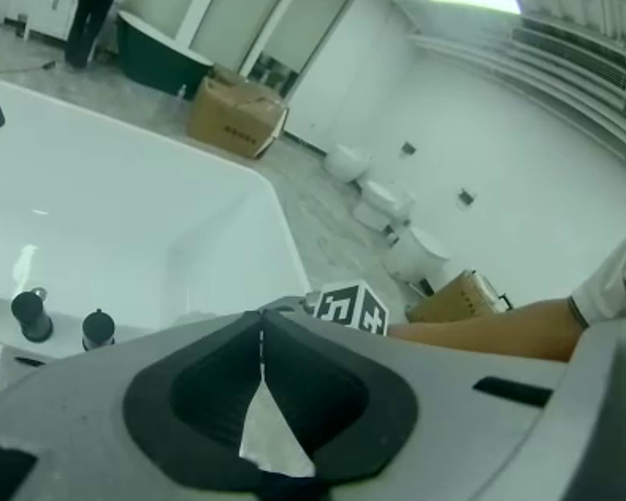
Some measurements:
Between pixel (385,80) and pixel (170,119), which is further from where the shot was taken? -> Pixel (385,80)
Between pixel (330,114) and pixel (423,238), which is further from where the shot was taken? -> Pixel (330,114)
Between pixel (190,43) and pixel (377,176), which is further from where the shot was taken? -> Pixel (377,176)
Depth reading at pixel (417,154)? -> About 3.17 meters
